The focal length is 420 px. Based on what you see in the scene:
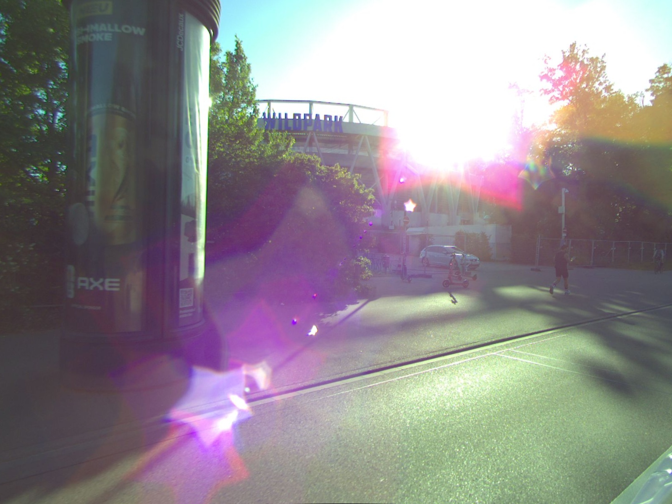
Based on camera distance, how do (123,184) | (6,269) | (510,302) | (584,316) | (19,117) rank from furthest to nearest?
(510,302)
(584,316)
(6,269)
(19,117)
(123,184)

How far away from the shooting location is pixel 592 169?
35.5m

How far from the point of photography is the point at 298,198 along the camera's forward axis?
10716 mm

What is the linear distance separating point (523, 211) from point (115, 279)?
46.3 m

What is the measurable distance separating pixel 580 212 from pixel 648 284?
61.8 feet

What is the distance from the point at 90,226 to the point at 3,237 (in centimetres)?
427

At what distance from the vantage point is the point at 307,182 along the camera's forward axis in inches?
437

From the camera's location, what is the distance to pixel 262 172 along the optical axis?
436 inches

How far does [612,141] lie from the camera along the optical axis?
116 ft

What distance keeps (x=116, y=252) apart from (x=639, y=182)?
4232 cm

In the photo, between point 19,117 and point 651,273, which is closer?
point 19,117

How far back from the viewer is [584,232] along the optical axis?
110 ft

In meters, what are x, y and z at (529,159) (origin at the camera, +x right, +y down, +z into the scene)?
(20.51, -9.37, 43.42)

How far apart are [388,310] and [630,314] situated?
19.2 ft

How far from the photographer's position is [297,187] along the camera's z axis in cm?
1054

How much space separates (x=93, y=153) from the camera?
434 centimetres

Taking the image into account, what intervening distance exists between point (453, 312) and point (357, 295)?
10.2 ft

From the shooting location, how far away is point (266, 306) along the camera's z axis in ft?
32.1

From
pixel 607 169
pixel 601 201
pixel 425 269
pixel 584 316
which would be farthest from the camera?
pixel 607 169

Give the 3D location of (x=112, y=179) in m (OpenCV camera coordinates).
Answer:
(-2.29, -0.71, 4.34)

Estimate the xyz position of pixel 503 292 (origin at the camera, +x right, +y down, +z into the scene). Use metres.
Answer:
(5.43, 1.27, 13.40)
